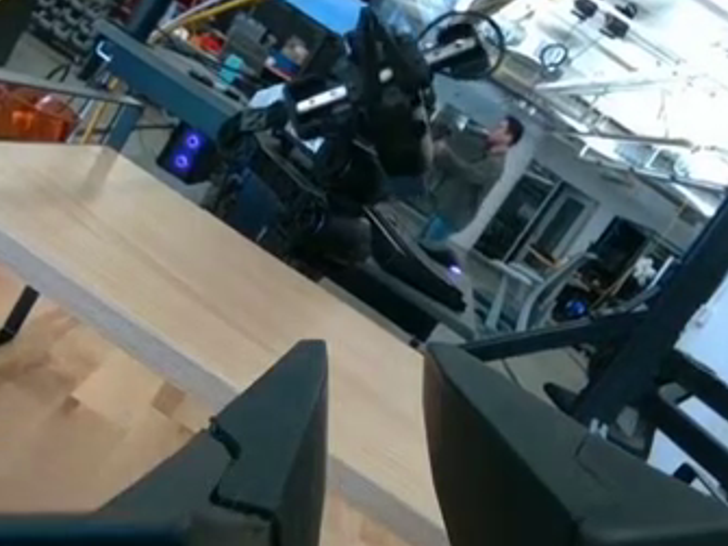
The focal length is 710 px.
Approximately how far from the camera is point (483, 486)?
82 mm

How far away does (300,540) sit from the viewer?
76mm

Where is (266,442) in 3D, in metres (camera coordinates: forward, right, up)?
(0.072, -0.010, -0.017)

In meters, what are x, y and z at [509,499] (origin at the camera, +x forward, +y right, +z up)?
(0.074, 0.015, -0.023)

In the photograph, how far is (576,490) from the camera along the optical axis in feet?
0.21

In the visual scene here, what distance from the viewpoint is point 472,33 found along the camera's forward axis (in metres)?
0.62

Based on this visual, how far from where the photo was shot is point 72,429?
382 mm

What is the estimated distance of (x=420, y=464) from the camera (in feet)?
1.07

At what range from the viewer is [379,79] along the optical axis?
628 mm

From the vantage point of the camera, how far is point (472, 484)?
0.09 meters

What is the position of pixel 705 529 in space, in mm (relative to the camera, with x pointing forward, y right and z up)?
(46, 21, -16)

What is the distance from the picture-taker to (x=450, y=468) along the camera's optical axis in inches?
3.67
